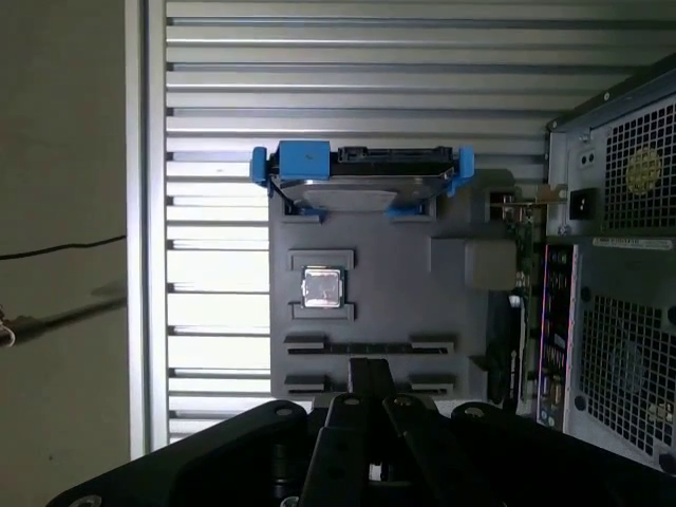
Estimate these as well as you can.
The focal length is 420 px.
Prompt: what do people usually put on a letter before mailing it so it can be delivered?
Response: a postage stamp

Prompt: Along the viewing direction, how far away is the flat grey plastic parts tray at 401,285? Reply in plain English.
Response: The photo places the flat grey plastic parts tray at 401,285 at a depth of 14.6 inches.

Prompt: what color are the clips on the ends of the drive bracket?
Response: blue

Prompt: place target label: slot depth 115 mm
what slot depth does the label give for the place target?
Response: 115 mm

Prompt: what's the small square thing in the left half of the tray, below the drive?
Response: a computer processor chip

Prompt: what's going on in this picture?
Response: a robot gripper is above a dark grey tray holding computer parts on a slatted metal surface, with an open computer case off to the right.

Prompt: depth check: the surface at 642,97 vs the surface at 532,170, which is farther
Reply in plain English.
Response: In terms of distance to the camera, between the surface at 642,97 and the surface at 532,170 the larger belongs to the surface at 532,170.

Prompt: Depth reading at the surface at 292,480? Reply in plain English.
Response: The camera sees the surface at 292,480 at a depth of 4.3 inches.

